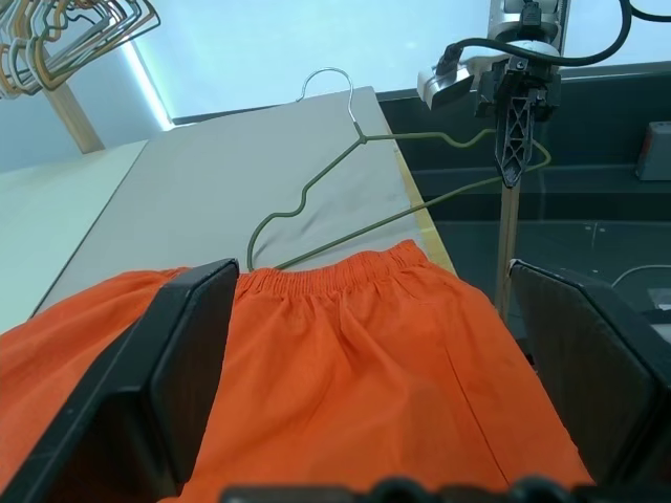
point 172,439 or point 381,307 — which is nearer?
point 172,439

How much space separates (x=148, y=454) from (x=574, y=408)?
0.248ft

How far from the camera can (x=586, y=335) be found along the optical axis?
74mm

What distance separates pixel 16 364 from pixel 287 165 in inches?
13.18

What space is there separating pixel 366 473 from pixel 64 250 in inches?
16.96

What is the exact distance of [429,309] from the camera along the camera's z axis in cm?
26.9

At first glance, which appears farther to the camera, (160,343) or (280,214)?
(280,214)

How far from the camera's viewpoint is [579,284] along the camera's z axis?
8.0 cm

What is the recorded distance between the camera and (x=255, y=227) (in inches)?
16.50

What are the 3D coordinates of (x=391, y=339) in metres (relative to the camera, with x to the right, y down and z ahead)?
(0.035, 0.055, 0.260)

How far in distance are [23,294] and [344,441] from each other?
37.9 centimetres

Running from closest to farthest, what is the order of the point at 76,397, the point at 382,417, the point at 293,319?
the point at 76,397 → the point at 382,417 → the point at 293,319

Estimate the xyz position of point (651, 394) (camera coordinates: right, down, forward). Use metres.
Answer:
(0.047, 0.022, 0.061)

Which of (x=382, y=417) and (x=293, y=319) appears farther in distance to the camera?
(x=293, y=319)

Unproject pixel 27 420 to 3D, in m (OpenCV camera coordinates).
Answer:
(-0.196, 0.109, 0.263)

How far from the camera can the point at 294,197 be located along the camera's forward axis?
450mm

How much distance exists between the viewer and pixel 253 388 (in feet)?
0.81

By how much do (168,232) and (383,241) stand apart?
242mm

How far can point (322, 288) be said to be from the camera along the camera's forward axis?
12.37 inches

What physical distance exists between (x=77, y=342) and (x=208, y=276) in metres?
0.29

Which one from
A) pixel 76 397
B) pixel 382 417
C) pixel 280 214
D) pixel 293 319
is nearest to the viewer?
pixel 76 397

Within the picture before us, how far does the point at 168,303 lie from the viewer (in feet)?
0.25

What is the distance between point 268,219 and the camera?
421 mm
